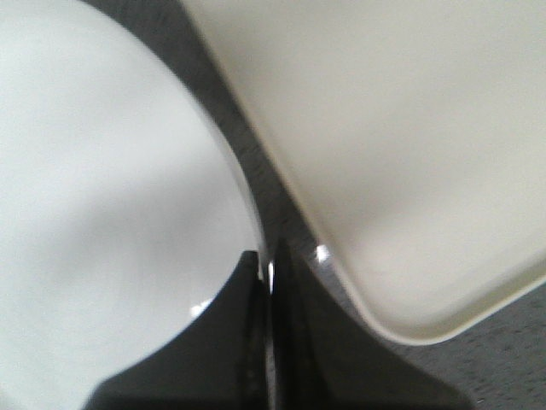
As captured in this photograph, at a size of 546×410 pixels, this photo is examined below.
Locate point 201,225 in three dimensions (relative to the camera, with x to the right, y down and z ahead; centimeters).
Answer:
(-2.7, 1.5, 15.9)

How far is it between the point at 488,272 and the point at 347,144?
97 millimetres

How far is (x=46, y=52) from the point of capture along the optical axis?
151 millimetres

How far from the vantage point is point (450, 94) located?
204 mm

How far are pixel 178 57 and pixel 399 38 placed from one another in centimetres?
10.9

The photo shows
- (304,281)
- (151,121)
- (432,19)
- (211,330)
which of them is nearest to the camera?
(211,330)

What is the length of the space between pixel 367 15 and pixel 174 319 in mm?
162

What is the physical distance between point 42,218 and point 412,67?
176 mm

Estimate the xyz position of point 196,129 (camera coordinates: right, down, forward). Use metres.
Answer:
(-0.029, -0.021, 0.156)

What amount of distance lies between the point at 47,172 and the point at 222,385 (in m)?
0.13

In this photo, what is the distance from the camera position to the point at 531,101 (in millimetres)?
204

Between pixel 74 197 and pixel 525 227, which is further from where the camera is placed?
pixel 525 227

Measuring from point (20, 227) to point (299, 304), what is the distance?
0.415ft

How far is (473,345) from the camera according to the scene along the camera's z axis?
21.6cm

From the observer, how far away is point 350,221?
21.3 cm

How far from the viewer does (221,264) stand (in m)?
0.16

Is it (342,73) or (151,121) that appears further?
(342,73)

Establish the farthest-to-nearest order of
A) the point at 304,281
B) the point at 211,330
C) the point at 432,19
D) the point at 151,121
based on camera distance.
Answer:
the point at 432,19 → the point at 151,121 → the point at 304,281 → the point at 211,330

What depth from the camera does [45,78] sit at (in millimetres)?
153

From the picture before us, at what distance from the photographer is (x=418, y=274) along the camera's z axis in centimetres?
21.5

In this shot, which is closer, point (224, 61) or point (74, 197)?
point (74, 197)

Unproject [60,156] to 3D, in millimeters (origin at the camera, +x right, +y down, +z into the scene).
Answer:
(-81, -11, 160)

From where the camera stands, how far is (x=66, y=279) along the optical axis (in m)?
0.17
